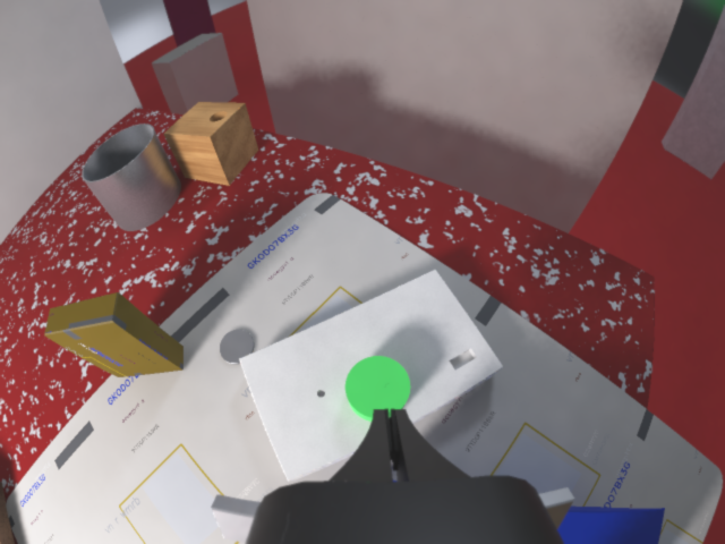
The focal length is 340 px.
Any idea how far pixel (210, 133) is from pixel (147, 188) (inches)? 3
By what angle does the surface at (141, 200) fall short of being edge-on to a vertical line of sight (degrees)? 0
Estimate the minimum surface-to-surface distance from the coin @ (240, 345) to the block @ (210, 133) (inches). 6
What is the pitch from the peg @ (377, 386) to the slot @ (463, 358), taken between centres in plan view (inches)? 2
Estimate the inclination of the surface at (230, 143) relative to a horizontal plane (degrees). 90
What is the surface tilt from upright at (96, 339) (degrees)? 0
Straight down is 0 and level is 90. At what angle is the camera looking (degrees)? 32
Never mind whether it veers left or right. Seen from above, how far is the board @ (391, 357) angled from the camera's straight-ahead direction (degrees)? 66
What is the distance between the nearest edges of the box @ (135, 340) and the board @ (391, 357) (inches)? 2
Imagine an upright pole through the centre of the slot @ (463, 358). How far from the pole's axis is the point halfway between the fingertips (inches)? 2
